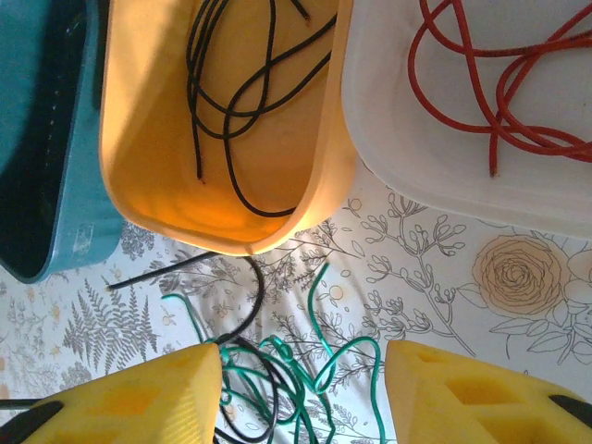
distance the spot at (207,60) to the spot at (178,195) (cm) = 10.1
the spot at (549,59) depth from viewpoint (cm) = 15.8
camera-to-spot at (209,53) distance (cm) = 26.1
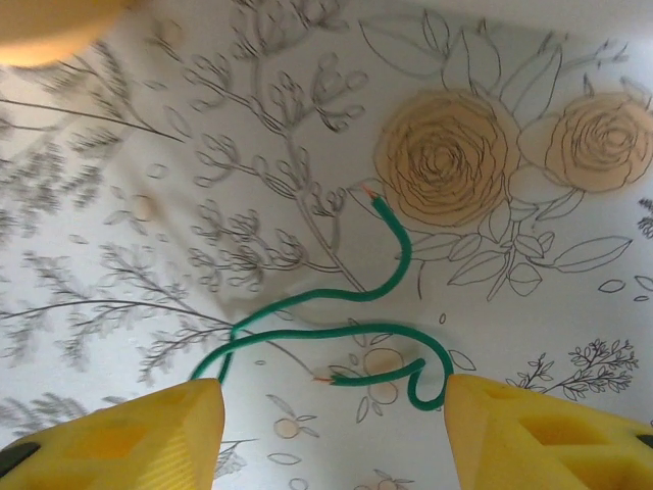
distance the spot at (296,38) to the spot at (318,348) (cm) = 9.5
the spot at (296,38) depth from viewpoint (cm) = 11.3
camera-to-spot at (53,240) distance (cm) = 13.9
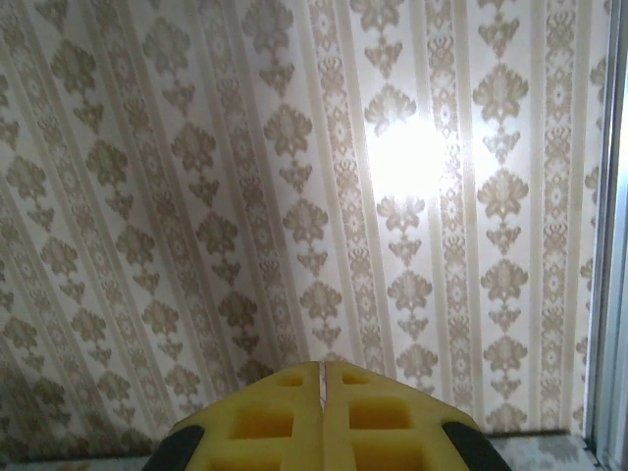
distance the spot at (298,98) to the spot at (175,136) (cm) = 18.8
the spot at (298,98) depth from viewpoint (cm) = 51.6
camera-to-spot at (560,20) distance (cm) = 45.6
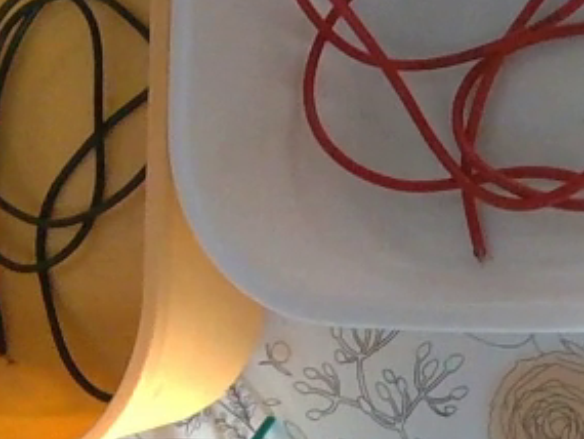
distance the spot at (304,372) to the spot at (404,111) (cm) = 8.4
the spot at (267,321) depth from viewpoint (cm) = 25.6
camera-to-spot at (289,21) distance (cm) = 23.1
